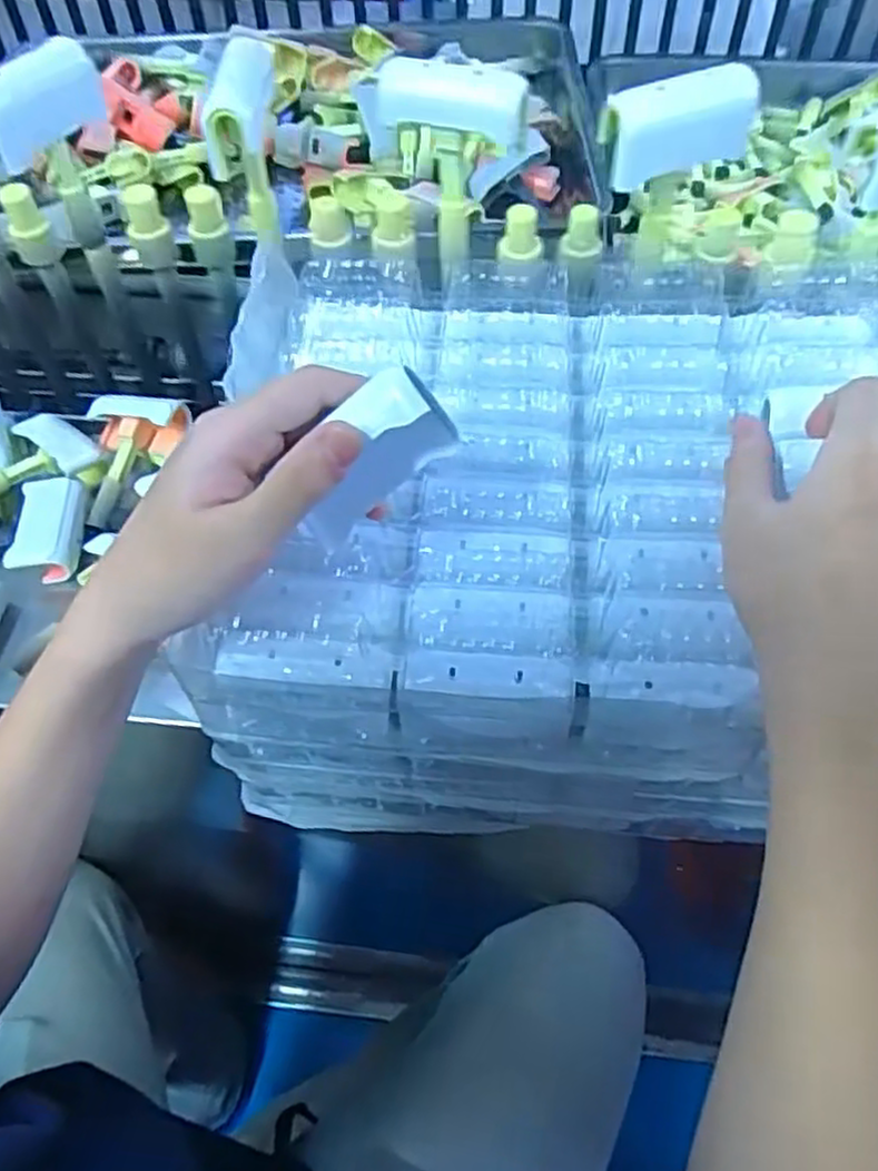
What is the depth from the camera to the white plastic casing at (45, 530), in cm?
54.6
